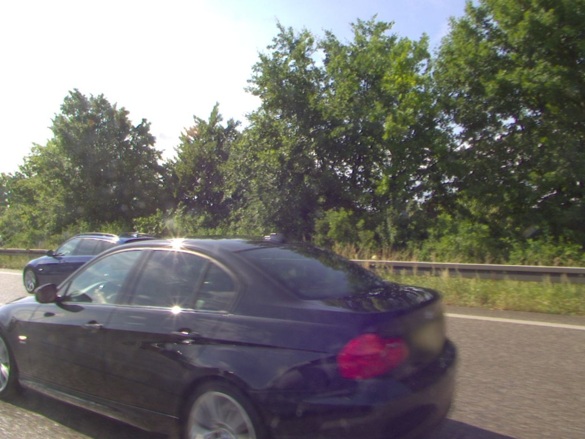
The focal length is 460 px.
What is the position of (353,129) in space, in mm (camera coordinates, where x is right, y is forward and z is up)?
(2083, 15957, 2974)

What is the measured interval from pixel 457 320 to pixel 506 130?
5.83m

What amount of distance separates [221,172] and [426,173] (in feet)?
31.9

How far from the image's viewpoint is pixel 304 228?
15.9 meters

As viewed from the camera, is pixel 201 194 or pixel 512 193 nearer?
pixel 512 193

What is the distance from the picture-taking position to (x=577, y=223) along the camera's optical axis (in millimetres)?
13209

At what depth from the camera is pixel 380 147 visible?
1534 cm

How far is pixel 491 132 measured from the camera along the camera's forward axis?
47.5ft

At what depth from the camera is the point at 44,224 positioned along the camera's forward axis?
26438 millimetres

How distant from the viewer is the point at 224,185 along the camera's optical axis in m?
22.1

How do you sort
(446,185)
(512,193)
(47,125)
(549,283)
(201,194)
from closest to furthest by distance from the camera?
(549,283) < (512,193) < (446,185) < (201,194) < (47,125)

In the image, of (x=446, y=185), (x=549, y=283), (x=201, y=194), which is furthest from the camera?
(x=201, y=194)

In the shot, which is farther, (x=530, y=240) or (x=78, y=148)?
(x=78, y=148)

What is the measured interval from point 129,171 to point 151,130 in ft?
9.15

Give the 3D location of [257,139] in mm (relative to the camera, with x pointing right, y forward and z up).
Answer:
(-1407, 18425, 3035)

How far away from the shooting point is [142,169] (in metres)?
26.1

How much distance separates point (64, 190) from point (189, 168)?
24.3ft

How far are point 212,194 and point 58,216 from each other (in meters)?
8.76

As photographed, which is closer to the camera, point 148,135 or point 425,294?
point 425,294

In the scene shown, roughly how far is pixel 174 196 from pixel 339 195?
938 cm

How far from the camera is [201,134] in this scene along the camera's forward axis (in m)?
23.3

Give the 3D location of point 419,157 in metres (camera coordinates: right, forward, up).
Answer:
(4.12, 15.22, 1.92)

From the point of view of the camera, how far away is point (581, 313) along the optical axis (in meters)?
8.43
